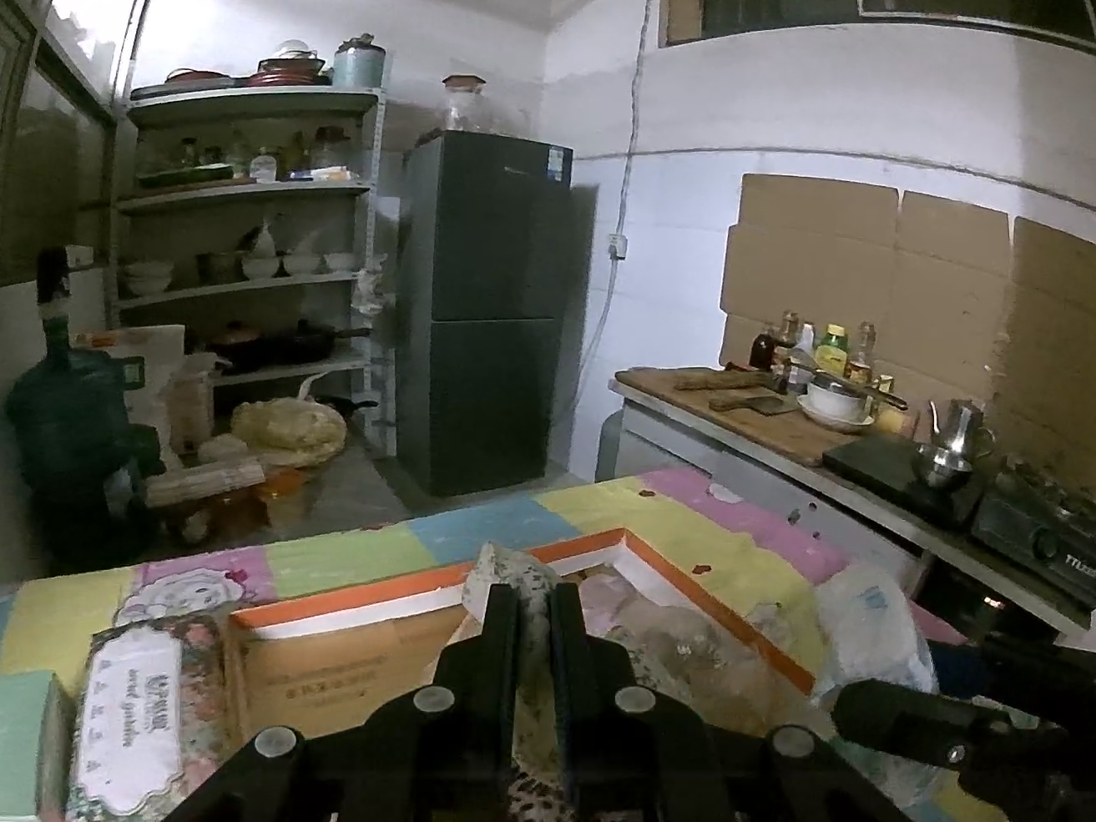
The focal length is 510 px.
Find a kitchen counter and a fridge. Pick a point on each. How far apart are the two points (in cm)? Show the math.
Kitchen counter: at (776, 426), depth: about 99.9 cm
Fridge: at (492, 318), depth: about 194.8 cm
Difference in the image plane: about 84.1 cm
Depth difference = 194.8 - 99.9 = 94.9 cm
Distance = sqrt(difference in the image plane^2 + depth difference^2) = sqrt(84.1^2 + 94.9^2) = 126.8 cm
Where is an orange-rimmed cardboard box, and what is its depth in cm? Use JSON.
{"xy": [676, 577], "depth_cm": 35.4}
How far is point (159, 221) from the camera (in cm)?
142.2
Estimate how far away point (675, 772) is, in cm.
6.1
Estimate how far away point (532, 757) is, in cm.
10.2
